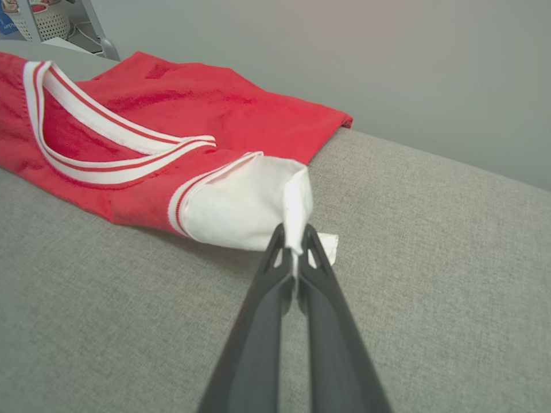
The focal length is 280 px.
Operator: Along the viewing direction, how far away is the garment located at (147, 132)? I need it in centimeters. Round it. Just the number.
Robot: 25
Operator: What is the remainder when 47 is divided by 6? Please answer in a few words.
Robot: The remainder is five.
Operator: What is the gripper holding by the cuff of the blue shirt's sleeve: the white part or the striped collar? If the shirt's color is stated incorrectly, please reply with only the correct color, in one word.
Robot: Red
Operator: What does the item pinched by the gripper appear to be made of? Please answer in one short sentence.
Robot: It appears to be made of soft fabric.
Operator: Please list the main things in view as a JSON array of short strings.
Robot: ["shirt", "gripper", "grey surface", "plain wall or panel", "basket"]
